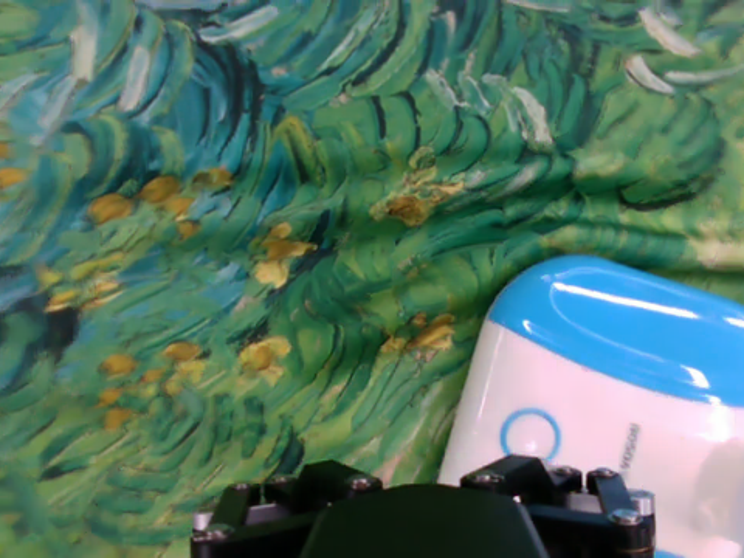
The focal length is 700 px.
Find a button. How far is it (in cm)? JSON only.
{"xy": [532, 434], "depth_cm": 30.7}
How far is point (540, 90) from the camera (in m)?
0.33
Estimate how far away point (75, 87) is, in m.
0.28
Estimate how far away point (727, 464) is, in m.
0.32
